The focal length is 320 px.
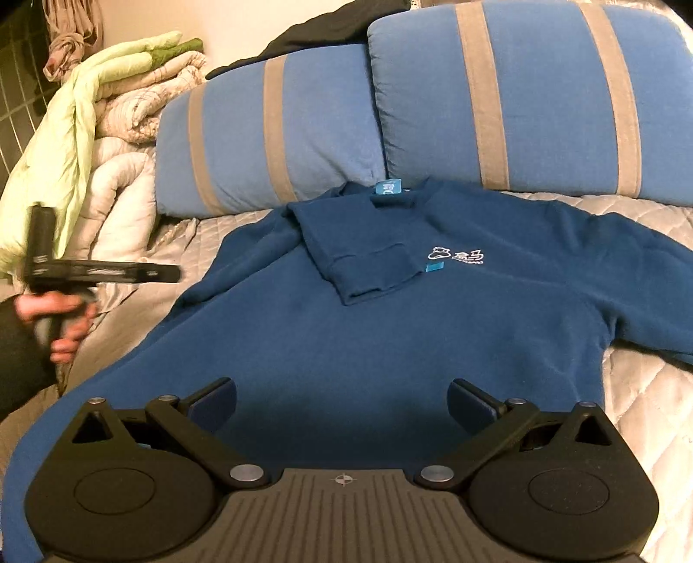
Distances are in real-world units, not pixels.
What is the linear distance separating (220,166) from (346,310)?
48.3 centimetres

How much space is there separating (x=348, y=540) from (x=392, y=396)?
180 mm

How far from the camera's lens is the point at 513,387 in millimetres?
193

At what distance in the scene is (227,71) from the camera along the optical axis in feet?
1.80

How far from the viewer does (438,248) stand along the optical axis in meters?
0.35

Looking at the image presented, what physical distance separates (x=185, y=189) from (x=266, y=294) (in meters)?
0.47

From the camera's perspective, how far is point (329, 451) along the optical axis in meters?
0.19

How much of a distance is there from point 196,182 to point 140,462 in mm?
700

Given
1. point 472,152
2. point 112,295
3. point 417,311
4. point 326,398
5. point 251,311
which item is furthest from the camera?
point 112,295

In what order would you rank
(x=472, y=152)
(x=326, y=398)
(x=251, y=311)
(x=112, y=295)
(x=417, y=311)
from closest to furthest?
(x=326, y=398), (x=417, y=311), (x=251, y=311), (x=472, y=152), (x=112, y=295)

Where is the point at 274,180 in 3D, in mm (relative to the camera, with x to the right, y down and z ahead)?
(-137, -234, 583)

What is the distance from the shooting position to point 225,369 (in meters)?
0.27

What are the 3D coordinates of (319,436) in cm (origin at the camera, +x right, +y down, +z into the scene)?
(-1.7, 8.8, 20.1)

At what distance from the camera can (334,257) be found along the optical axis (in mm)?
373

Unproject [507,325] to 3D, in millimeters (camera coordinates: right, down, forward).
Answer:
(128, 18, 235)

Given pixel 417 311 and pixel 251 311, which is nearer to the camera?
pixel 417 311

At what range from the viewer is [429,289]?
29.7 centimetres

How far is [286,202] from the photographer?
61.7 cm

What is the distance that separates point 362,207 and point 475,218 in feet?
0.54

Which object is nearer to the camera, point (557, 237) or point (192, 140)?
point (557, 237)

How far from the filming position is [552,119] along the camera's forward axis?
33.2 cm

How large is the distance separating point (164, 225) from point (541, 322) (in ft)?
2.79

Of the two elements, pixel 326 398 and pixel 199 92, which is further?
pixel 199 92
